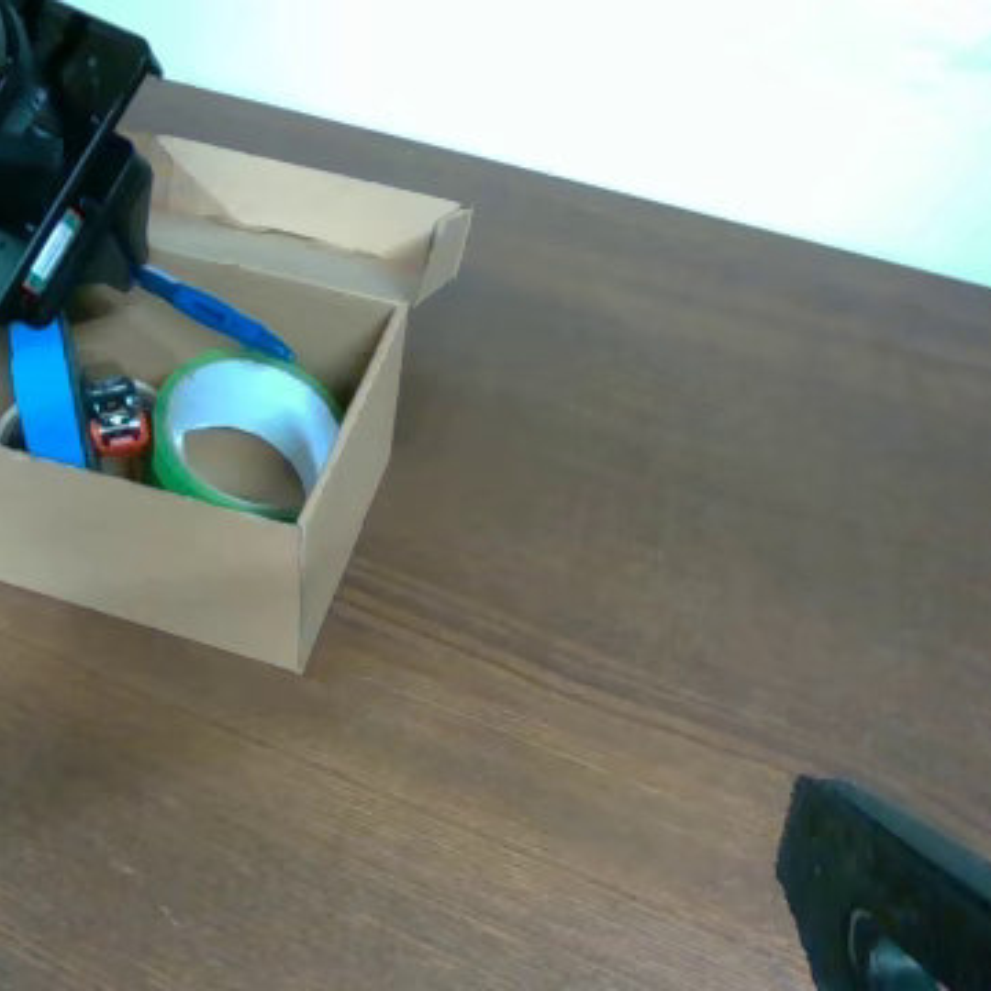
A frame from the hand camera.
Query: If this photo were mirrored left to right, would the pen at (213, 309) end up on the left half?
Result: no
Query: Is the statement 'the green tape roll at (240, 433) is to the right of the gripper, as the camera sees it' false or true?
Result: false
